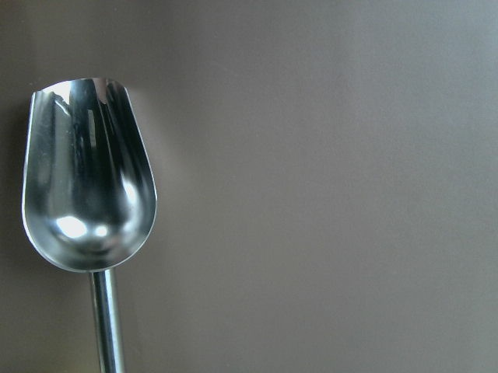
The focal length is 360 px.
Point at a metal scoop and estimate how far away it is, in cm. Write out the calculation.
Location: (89, 190)
Edge pixels: (24, 225), (152, 225)
Size in the image = 152 - 24 = 128 px
True size ≈ 9.0 cm
Depth = focal length · true size / size in the image = 360 · 9.0 / 128 = 25.3 cm
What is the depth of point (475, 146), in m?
0.32
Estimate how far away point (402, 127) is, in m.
0.31
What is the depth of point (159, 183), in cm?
30.4
